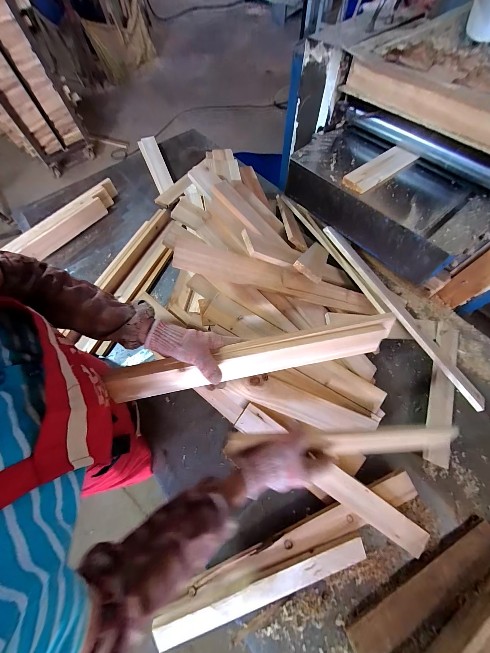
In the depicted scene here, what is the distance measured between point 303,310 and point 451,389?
1.587ft

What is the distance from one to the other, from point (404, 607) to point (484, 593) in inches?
6.42

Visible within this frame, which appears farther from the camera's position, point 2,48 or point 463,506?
point 2,48

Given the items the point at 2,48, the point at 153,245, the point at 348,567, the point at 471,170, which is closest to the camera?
the point at 348,567

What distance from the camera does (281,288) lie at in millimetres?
500

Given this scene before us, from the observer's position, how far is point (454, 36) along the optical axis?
1.476 ft

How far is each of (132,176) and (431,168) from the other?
46.70 inches

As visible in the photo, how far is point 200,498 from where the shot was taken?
1.071ft

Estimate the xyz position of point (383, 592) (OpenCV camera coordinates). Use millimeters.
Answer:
(295, 566, 474)

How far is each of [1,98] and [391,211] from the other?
102.50 inches

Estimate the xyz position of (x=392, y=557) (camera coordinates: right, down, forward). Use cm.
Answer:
(32.9, 51.5, 49.6)

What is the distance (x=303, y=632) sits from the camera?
452mm

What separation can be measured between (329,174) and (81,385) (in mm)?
754

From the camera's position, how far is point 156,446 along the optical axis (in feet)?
1.954

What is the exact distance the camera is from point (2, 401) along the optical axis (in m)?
0.192

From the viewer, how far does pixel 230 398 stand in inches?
20.24

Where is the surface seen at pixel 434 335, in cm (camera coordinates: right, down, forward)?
(55.5, 2.7, 65.3)

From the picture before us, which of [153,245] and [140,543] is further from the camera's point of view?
[153,245]

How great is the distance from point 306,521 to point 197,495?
32.6 centimetres

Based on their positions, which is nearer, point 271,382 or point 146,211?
point 271,382

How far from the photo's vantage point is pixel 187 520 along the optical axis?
30.7 centimetres

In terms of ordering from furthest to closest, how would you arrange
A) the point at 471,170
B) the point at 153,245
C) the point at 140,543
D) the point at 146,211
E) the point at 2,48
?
the point at 2,48 > the point at 146,211 > the point at 153,245 > the point at 471,170 > the point at 140,543

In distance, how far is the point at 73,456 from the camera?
0.731 ft
